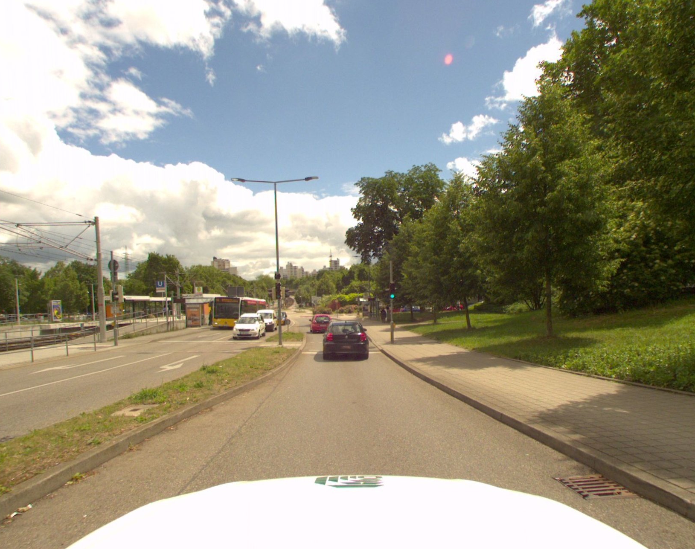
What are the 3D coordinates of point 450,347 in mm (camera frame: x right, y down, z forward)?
(4363, 3086, 17434)

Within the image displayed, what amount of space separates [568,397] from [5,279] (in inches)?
1984

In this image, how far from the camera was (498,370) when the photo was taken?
1018 cm

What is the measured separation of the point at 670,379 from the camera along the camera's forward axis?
7.32 metres

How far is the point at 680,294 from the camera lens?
18.2 metres

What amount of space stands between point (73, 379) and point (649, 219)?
13925mm

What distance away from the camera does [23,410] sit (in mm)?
7199

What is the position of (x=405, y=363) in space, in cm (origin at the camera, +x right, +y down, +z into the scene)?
(177, 276, 1264)

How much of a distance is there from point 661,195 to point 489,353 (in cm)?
763

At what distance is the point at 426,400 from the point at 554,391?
90.7 inches

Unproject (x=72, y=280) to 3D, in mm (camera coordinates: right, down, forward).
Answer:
(-35873, 828, 53578)

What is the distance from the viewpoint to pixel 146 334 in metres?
28.8

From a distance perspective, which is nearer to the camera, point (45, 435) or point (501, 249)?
point (45, 435)

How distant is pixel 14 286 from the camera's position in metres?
41.8

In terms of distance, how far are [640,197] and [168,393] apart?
9.46 meters

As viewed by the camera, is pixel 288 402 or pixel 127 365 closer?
pixel 288 402

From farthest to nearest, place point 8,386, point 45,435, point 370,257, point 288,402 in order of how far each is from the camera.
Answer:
point 370,257
point 8,386
point 288,402
point 45,435

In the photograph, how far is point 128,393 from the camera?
8.76 meters

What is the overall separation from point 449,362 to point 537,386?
446 cm

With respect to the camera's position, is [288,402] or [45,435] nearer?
[45,435]

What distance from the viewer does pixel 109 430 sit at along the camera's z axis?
5153 millimetres

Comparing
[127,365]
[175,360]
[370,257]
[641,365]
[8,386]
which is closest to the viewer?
[641,365]

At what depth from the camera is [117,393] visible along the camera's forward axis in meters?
8.71
